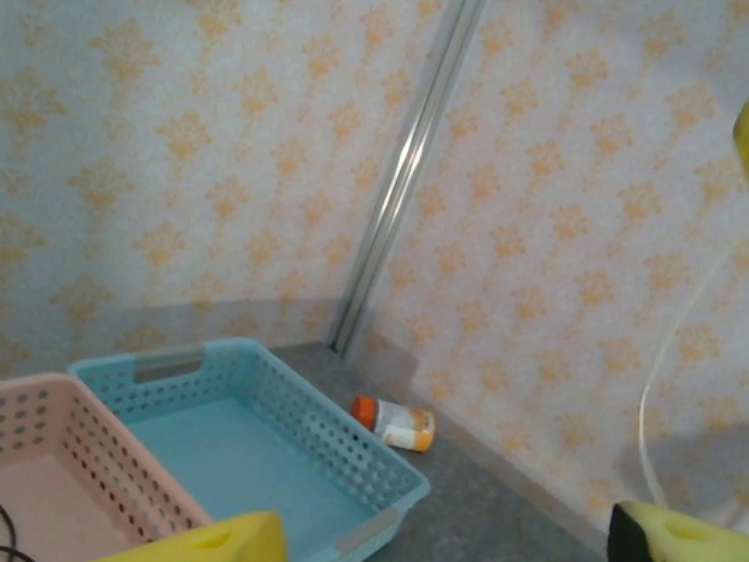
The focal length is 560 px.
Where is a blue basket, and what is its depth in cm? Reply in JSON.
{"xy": [233, 421], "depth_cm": 63.6}
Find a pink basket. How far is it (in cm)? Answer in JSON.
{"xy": [86, 495], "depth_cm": 47.0}
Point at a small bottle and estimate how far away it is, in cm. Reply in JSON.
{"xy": [401, 426], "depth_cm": 70.5}
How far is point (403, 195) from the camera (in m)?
0.852
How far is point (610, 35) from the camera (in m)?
0.691
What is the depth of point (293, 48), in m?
0.614
